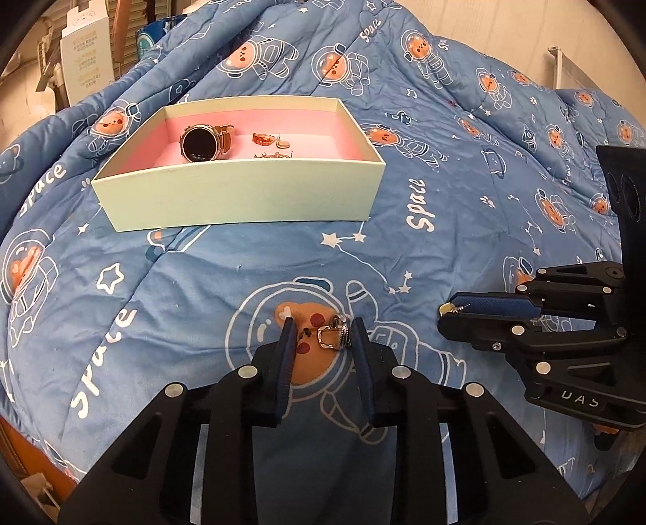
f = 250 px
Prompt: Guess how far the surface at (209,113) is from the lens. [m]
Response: Somewhere near 0.213 m.

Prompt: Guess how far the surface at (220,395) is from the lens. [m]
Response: Somewhere near 0.064 m.

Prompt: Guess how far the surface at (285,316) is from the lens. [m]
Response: Somewhere near 0.122 m.

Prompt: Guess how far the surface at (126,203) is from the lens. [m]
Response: Somewhere near 0.125 m.

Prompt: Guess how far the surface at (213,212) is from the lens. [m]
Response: Somewhere near 0.149 m.

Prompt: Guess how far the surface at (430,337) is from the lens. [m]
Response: Somewhere near 0.125 m.

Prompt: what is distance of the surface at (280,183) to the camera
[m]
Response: It's 0.141 m away.

